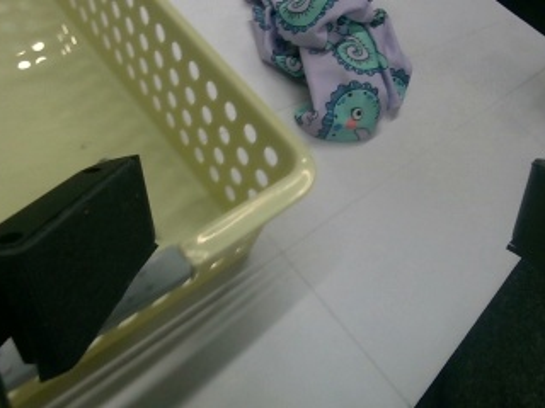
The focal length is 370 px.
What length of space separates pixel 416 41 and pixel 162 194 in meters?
0.33

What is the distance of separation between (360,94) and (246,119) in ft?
0.42

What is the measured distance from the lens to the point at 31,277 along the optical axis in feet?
0.19

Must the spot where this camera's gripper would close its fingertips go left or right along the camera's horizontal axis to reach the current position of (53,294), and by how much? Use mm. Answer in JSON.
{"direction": "left", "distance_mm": 51}

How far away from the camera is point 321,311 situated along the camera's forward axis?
0.20 meters

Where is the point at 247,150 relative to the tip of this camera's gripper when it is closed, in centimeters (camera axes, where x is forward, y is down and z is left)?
(6.8, -2.1, 2.6)

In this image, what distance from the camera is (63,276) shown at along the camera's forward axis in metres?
0.07

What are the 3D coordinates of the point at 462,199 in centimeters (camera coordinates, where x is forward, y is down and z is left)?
(27.7, -0.3, -14.9)

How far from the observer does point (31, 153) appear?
215 mm

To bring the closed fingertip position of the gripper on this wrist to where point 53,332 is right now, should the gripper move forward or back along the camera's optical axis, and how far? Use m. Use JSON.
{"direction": "back", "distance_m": 0.043}

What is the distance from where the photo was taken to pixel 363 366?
0.625 feet

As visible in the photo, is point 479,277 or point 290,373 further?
point 479,277

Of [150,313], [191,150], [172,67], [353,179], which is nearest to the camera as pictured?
[150,313]

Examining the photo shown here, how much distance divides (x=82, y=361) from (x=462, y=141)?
319mm

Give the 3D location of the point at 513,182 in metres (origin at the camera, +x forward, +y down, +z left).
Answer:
(0.304, -0.019, -0.211)

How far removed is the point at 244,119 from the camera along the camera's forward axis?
16.8 cm

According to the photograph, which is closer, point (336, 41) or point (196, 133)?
point (196, 133)

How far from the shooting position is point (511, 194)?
0.968ft

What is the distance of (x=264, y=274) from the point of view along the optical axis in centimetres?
20.6

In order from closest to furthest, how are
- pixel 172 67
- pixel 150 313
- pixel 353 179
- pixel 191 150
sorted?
pixel 150 313 → pixel 172 67 → pixel 191 150 → pixel 353 179

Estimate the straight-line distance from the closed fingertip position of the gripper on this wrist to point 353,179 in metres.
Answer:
0.16

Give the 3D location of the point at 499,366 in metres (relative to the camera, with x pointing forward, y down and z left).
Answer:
(0.205, 0.096, -0.134)

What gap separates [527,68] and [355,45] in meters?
0.30

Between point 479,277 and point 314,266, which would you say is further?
point 479,277

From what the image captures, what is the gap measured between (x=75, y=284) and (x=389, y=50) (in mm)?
310

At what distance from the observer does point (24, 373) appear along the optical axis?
0.08 m

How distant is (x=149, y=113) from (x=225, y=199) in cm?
8.3
